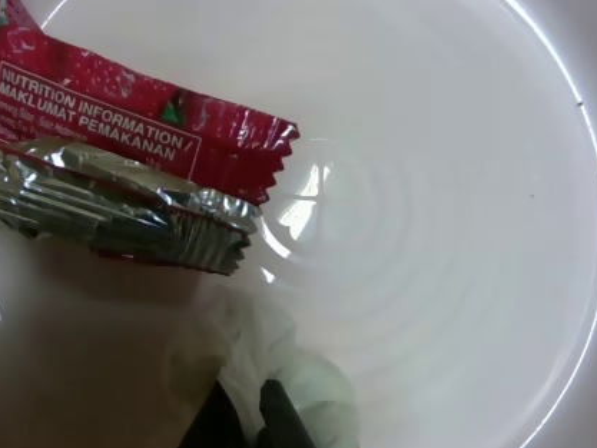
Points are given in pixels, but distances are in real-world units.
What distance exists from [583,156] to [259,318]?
0.315ft

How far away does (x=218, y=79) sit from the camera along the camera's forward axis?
11.6 cm

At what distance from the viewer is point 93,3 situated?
0.355 ft

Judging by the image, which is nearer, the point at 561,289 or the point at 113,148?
the point at 113,148

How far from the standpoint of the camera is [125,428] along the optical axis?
9.1 centimetres

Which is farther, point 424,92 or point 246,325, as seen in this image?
point 424,92

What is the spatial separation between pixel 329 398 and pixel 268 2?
9.9cm

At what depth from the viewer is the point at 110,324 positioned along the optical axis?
94 millimetres

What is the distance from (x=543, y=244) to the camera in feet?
0.420

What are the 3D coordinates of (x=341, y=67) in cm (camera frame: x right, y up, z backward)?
(1.1, 4.0, -12.4)

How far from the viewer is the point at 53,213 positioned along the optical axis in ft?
0.225

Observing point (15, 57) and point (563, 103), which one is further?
point (563, 103)

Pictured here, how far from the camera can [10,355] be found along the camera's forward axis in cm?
8.6

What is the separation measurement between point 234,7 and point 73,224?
0.251 ft

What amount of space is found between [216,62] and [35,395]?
0.285ft

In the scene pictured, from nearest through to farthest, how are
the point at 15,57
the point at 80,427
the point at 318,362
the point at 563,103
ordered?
the point at 15,57
the point at 80,427
the point at 318,362
the point at 563,103

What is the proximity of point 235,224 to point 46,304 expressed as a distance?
0.160ft

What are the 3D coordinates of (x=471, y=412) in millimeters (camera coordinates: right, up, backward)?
(42, -47, -118)

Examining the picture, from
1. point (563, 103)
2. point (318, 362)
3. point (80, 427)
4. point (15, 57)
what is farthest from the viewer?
point (563, 103)

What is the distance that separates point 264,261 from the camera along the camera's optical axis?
11.3 centimetres

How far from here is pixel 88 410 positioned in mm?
90

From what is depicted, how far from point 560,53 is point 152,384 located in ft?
0.435

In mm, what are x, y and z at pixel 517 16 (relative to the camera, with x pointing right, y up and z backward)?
(58, 55, -132)
